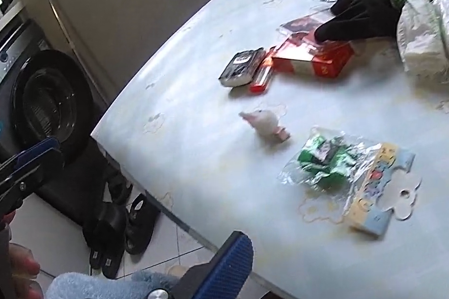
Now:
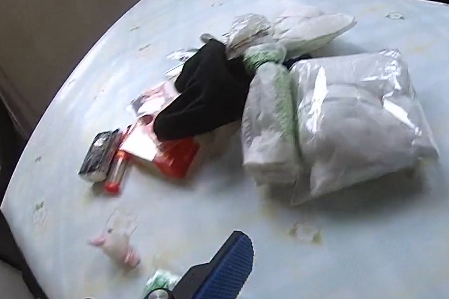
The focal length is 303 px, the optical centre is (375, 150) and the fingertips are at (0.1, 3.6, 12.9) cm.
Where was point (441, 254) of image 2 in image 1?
out of view
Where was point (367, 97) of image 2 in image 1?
out of view
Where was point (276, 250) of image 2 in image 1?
[427, 118]
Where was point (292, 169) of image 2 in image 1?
[442, 59]
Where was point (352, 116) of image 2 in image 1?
out of view
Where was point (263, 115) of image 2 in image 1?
[418, 25]
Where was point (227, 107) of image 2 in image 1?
[381, 25]
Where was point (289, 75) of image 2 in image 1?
[432, 4]
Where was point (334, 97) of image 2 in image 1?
out of view
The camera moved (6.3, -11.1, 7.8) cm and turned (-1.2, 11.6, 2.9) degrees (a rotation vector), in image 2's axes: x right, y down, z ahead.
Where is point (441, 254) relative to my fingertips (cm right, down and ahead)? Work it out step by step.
Match in image 1: out of view, so can't triangulate
Estimated depth ≈ 20.6 cm
Right of the camera ≈ 4.8 cm
Down from the camera ≈ 7.5 cm
Offset = (right, down, depth) - fingertips = (4.8, 7.5, 20.6) - (0.1, 3.6, 12.9) = (4.7, 3.9, 7.7) cm
Between the fingers? no
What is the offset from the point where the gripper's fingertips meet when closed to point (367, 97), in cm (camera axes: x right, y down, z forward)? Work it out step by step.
Match in image 1: out of view, so can't triangulate
Estimated depth ≈ 22.4 cm
Right of the camera = (x - centre x) * depth / focal length = (367 - 375) * 22.4 / 303 = -0.6 cm
Down from the camera = (y - centre y) * depth / focal length = (97 - 150) * 22.4 / 303 = -3.9 cm
Offset = (right, down, depth) - fingertips = (-0.6, -3.9, 22.4) - (0.1, 3.6, 12.9) = (-0.7, -7.5, 9.5) cm
Between the fingers? no
